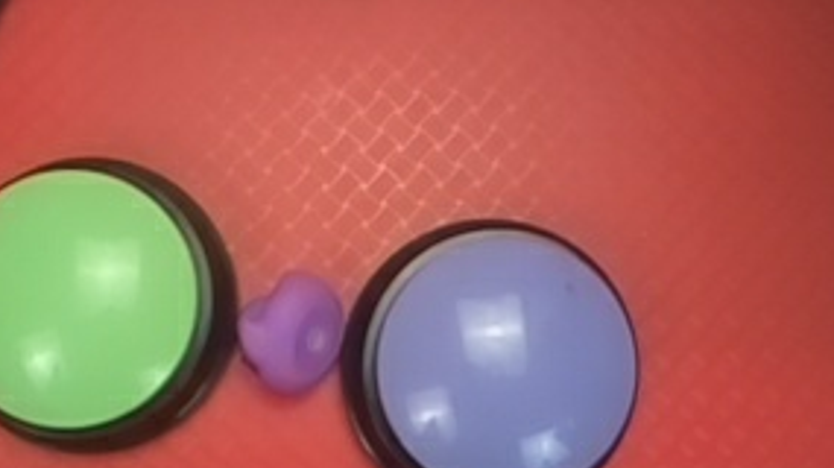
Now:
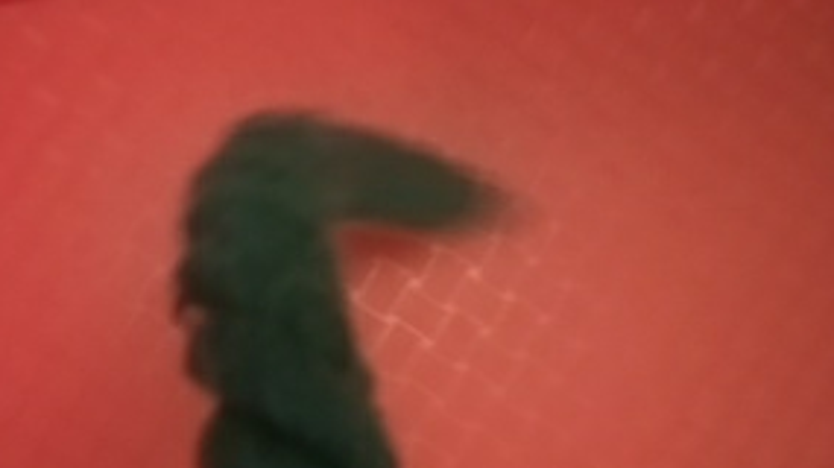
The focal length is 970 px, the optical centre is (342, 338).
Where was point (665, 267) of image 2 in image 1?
out of view
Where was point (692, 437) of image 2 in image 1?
[518, 42]
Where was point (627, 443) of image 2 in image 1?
[474, 36]
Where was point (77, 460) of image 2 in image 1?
out of view
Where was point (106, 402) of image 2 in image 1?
out of view
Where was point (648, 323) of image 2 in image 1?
out of view
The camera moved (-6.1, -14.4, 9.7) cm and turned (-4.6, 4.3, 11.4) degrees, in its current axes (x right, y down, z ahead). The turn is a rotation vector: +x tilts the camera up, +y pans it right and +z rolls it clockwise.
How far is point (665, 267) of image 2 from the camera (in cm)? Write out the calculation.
Same point in image 1: out of view, so can't triangulate
Depth by eye ≈ 19.8 cm
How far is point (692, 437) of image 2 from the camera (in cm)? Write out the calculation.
Same point in image 1: (518, 42)
Lens distortion: small
Corrected for the turn = (518, 42) rotated by (4.6, -4.3, -11.4) degrees = (377, -65)
Shift in y = -65 − 437 = -502 px
Pixels from centre = -65 − 338 = -403 px
Depth = (focal length × move down − pixels from centre × move ahead) / shift = (970 × (-14.4) − (-403) × 9.7) / (-502) = (-13968 − (-3909.1)) / (-502) = -10058.9 / (-502) = 20.0 cm
